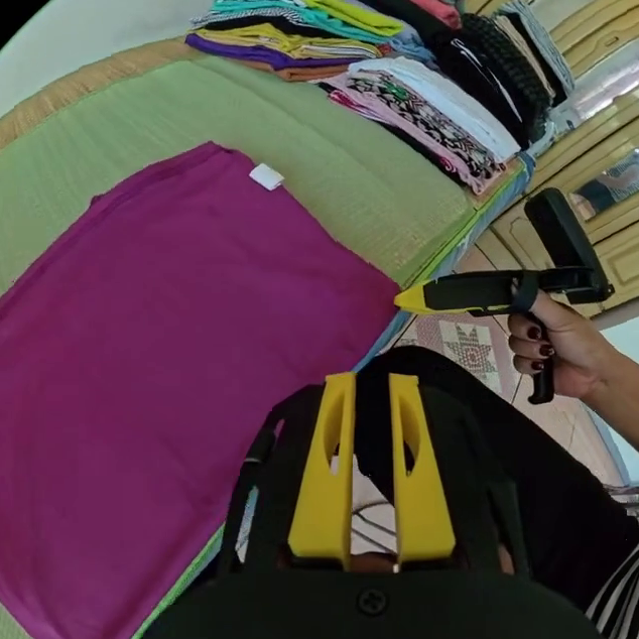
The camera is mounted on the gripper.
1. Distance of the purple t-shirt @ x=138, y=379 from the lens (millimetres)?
240 millimetres
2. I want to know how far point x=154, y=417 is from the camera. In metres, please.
0.228 metres
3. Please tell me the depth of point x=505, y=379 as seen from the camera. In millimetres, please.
1236 millimetres
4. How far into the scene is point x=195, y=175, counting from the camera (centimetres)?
35.5 centimetres
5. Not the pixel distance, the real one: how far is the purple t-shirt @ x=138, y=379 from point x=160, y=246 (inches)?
6.0 inches
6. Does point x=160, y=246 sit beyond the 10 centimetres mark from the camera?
yes
